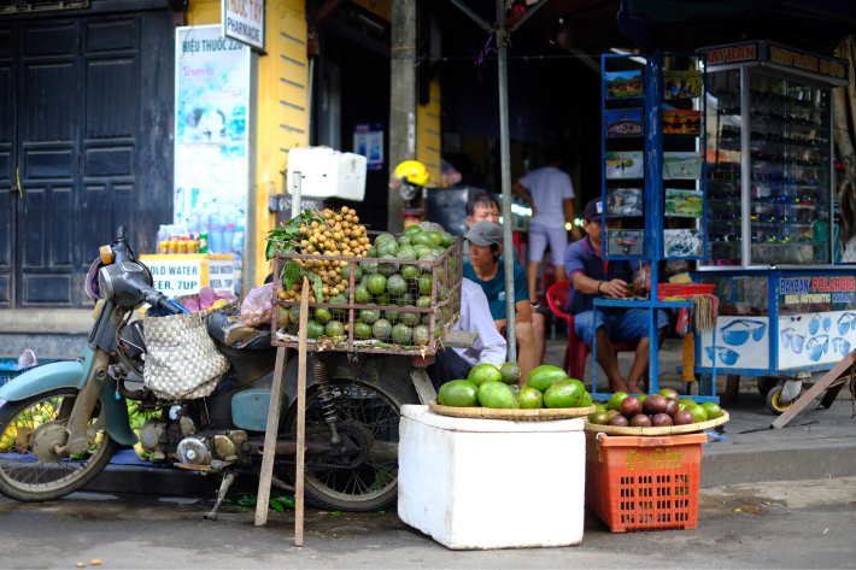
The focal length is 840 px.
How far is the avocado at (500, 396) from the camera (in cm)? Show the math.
Edge pixels: (477, 395), (517, 397)
Physical size ~ 18.6 cm
Apparent size = sqrt((517 - 477)**2 + (397 - 395)**2) = 40 px
Depth = focal length * physical size / apparent size = 840 * 18.6 / 40 = 390.6 cm
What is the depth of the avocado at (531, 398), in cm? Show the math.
Edge pixels: (517, 396), (542, 397)
Physical size ~ 12.0 cm
Apparent size = sqrt((542 - 517)**2 + (397 - 396)**2) = 25 px
Depth = focal length * physical size / apparent size = 840 * 12.0 / 25 = 403.2 cm
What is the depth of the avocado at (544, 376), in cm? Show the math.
Edge pixels: (528, 386), (559, 367)
Physical size ~ 17.7 cm
Apparent size = sqrt((559 - 528)**2 + (386 - 367)**2) = 36 px
Depth = focal length * physical size / apparent size = 840 * 17.7 / 36 = 413.0 cm
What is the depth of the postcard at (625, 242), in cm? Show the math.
Edge pixels: (607, 242), (644, 242)
Physical size ~ 26.5 cm
Apparent size = 644 - 607 = 37 px
Depth = focal length * physical size / apparent size = 840 * 26.5 / 37 = 601.6 cm
